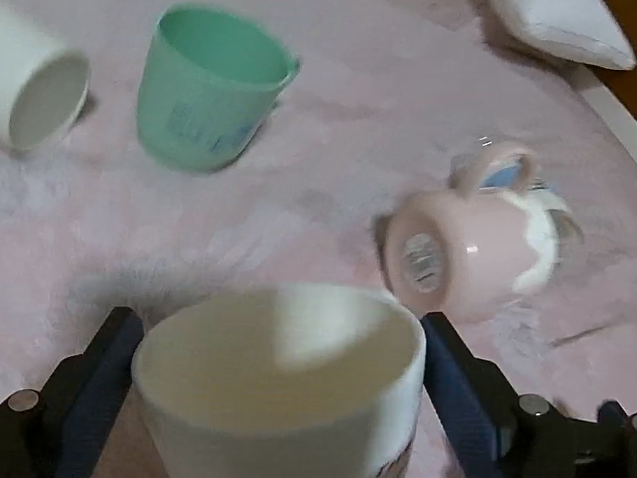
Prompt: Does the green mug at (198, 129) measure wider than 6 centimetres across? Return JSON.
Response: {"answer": true}

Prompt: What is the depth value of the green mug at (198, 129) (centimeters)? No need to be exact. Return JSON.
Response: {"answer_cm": 25}

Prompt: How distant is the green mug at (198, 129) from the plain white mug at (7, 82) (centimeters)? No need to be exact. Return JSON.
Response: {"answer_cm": 12}

